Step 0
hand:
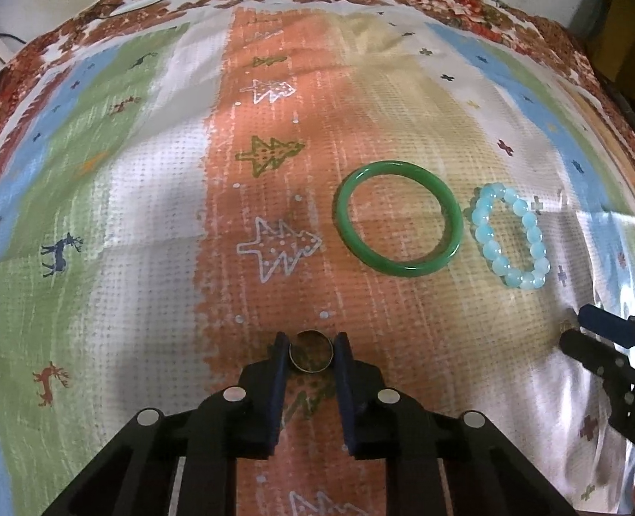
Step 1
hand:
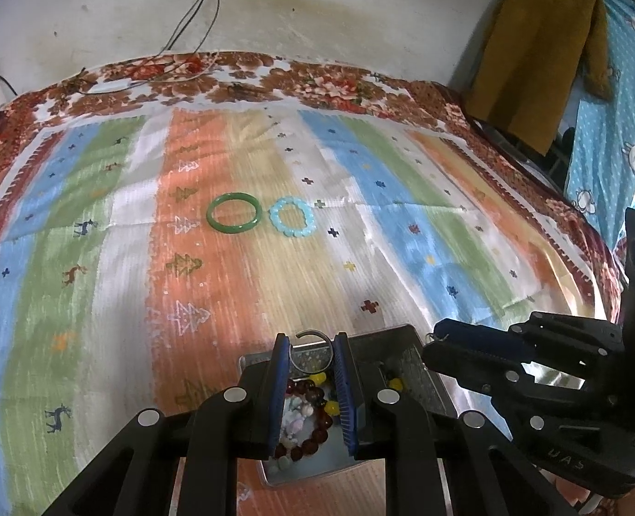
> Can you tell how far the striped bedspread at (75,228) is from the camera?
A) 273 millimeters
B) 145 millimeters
A) 273 millimeters
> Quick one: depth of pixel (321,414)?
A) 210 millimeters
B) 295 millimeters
A) 210 millimeters
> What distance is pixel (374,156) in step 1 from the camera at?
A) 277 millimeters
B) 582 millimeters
B) 582 millimeters
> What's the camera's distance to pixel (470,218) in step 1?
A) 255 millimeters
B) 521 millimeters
B) 521 millimeters
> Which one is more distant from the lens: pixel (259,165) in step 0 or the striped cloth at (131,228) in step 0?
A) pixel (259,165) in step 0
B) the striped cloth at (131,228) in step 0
A) pixel (259,165) in step 0
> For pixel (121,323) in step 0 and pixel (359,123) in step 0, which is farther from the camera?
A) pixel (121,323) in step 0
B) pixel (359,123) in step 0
B) pixel (359,123) in step 0
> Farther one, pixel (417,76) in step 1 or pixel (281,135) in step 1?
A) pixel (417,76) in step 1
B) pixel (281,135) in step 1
A) pixel (417,76) in step 1
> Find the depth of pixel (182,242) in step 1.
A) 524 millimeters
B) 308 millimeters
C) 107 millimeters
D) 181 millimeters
B) 308 millimeters
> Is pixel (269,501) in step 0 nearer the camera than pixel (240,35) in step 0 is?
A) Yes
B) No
A) Yes
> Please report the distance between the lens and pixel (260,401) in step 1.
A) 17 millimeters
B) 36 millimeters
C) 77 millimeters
C) 77 millimeters
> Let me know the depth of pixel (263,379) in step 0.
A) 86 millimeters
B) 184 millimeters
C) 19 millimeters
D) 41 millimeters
A) 86 millimeters
